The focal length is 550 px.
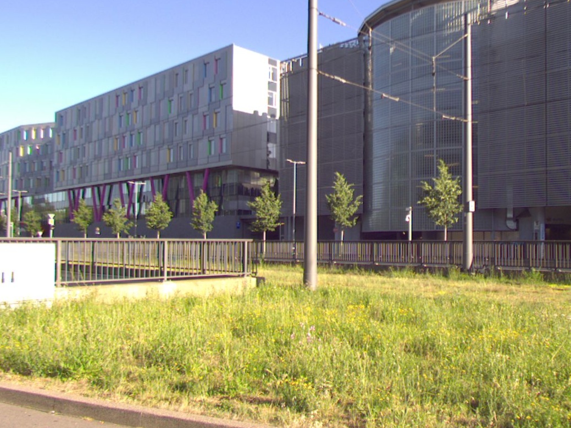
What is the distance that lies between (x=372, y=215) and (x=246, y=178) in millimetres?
27546

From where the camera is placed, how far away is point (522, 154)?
147 feet

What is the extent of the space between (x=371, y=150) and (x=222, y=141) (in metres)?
27.1

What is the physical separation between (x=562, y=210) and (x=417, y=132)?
49.5 feet

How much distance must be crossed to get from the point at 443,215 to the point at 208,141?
47468 mm

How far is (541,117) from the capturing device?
4378 cm

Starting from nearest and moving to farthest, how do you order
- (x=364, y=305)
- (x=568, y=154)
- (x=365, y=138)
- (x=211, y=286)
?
(x=364, y=305)
(x=211, y=286)
(x=568, y=154)
(x=365, y=138)

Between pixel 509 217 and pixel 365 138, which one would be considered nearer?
pixel 509 217

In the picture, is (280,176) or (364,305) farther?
(280,176)

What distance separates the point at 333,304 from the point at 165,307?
134 inches

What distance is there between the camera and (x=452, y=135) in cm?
4978

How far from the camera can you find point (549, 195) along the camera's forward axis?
43.4 metres

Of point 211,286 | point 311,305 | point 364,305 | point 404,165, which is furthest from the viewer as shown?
point 404,165

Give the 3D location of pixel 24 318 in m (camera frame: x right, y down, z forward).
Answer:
(-4.24, 1.67, 9.48)

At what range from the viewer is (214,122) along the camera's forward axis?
7945 centimetres

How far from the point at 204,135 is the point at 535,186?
49616mm

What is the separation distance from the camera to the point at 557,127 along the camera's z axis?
44.0 meters

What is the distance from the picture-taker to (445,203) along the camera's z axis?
3843cm

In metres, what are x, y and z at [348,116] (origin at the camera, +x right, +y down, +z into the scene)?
(7.37, -10.89, 62.83)

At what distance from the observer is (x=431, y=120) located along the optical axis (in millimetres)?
51376

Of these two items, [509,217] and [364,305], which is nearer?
[364,305]

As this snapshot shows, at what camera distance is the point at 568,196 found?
41888mm

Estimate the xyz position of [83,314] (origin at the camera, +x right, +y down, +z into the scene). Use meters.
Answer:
(-3.51, 1.72, 10.07)
